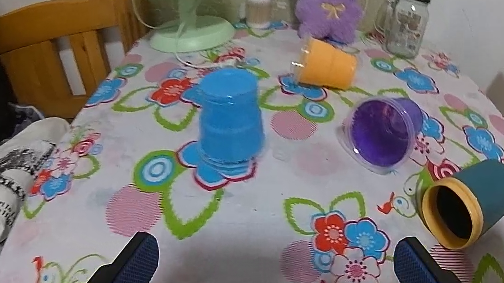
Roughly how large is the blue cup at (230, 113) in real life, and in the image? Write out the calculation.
Real size ≈ 9.3 cm
Opposite edges: (229, 68), (232, 165)
Apparent size = √((232 − 229)² + (165 − 68)²) = 97 px
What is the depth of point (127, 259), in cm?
8.3
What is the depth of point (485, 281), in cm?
18.9
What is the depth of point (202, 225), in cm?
23.0
